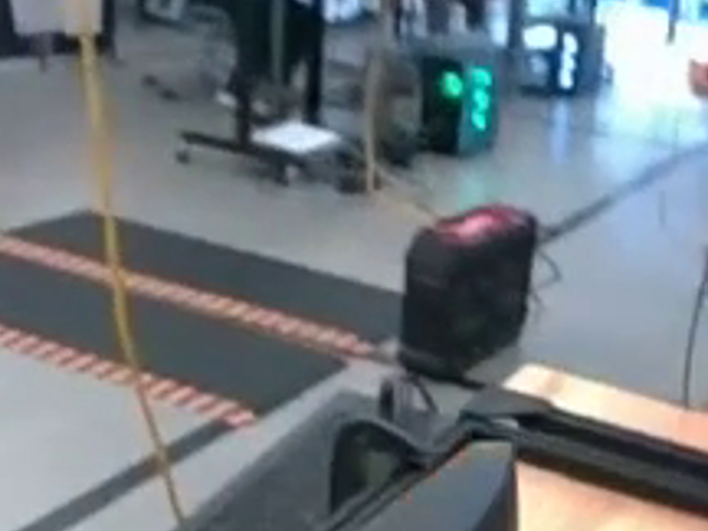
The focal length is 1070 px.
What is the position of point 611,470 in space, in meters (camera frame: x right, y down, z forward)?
(0.203, 0.162, 0.816)

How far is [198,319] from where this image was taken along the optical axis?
323.8 cm

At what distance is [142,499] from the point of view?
2308 mm

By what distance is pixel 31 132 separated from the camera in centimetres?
513.9

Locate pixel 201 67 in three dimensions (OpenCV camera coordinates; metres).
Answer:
(-0.776, -1.057, 6.031)

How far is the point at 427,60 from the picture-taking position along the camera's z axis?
503.6 cm

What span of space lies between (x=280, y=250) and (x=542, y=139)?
6.379 feet

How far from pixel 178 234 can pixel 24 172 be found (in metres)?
0.96

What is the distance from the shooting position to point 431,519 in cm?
8.4

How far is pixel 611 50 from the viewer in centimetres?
525.5

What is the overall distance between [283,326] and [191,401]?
0.52 metres

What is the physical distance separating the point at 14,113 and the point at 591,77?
2.78 m

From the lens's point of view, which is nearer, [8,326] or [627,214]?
[8,326]

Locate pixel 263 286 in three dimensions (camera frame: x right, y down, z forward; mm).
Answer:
(-269, 71, 3532)

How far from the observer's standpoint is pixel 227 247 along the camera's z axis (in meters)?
3.85

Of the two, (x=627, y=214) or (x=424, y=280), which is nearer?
(x=424, y=280)

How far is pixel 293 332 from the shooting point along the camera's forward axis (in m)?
3.19

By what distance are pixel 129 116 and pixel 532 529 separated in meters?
5.09

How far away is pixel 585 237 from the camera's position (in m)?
4.16

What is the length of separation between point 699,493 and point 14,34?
617.5cm
